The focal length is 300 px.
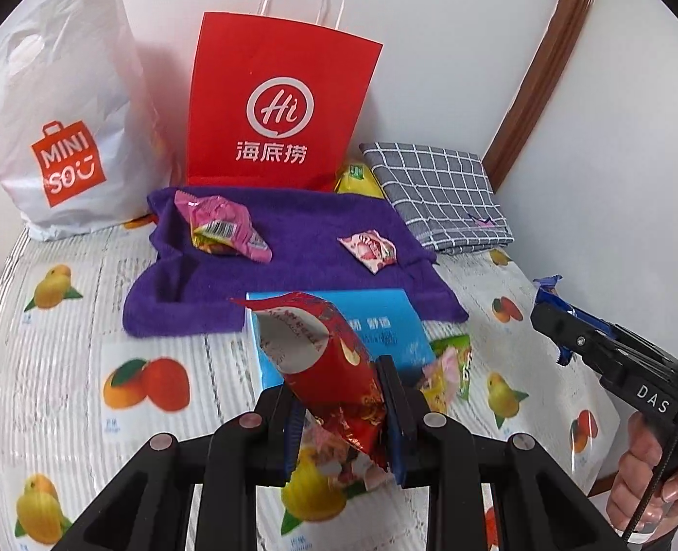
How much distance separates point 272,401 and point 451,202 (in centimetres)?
55.3

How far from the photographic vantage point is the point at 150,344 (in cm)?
23.0

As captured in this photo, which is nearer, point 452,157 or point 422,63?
point 422,63

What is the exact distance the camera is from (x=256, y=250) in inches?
12.80

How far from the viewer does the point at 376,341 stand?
0.777 ft

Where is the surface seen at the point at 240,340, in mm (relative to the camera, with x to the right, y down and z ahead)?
(-93, 60, 265)

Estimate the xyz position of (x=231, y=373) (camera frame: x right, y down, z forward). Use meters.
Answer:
(-0.094, 0.085, 0.240)

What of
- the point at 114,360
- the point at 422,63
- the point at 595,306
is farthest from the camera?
the point at 595,306

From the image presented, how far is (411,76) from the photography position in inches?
17.78

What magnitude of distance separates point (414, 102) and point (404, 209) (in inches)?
9.50

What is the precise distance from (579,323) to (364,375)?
13.3 cm

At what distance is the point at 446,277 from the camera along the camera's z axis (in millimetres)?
436

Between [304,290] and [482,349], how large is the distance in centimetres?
23.8

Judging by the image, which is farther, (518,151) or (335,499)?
(518,151)

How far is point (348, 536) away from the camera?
16.2cm

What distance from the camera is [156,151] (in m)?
0.301

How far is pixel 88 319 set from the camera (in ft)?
0.715

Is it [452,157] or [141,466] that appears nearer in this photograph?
[141,466]

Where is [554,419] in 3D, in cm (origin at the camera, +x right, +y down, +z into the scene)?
(29.1, 19.1, 29.0)

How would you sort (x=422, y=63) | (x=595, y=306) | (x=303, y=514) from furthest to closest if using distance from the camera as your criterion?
(x=595, y=306) → (x=422, y=63) → (x=303, y=514)

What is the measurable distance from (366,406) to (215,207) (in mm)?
274

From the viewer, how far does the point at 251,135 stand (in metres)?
0.339

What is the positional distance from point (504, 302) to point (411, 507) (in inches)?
14.21
